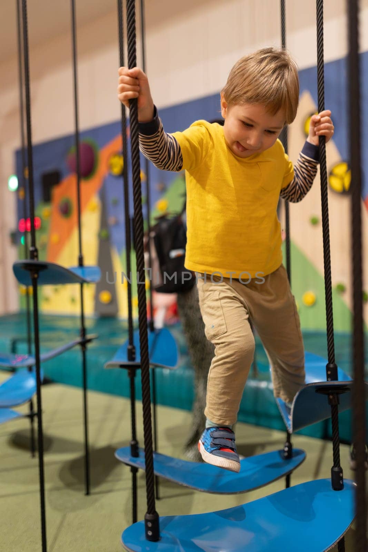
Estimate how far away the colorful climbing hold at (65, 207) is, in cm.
526.6
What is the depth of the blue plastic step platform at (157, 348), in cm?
169.0
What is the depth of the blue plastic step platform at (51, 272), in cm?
145.5
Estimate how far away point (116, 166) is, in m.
4.773
